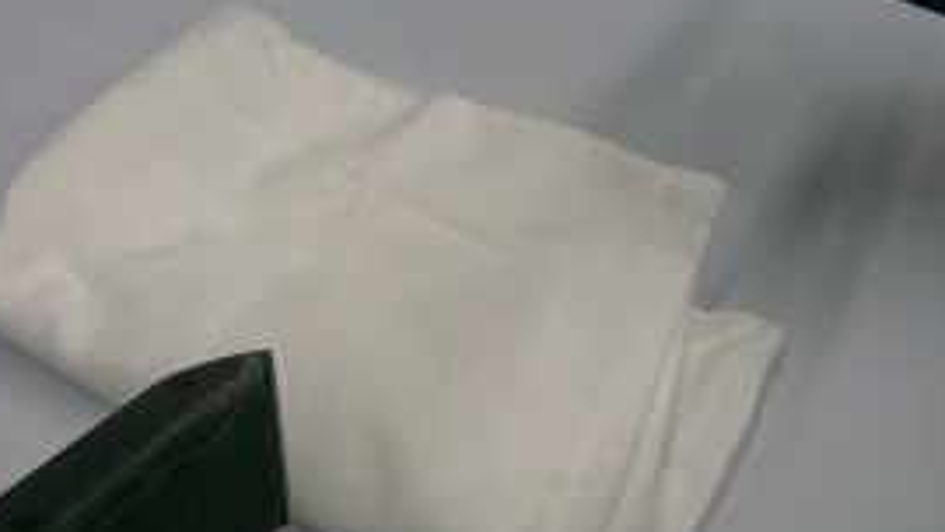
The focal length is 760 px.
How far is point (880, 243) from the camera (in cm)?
29.4
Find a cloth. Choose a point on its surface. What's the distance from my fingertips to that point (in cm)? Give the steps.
Where the fingertips would meet: at (649, 379), depth ≈ 11.4 cm
Cloth: at (369, 320), depth ≈ 20.4 cm
Ahead = object depth - fingertip depth = 20.4 - 11.4 = 9.0 cm
Right of the fingertips ≈ -6.7 cm
Down from the fingertips ≈ -1.0 cm
Straight-line distance = √(ahead² + right² + down²) = √(9.0² + (-6.7)² + (-1.0)²) = 11.3 cm
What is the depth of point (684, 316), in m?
0.23
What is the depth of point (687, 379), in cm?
22.7
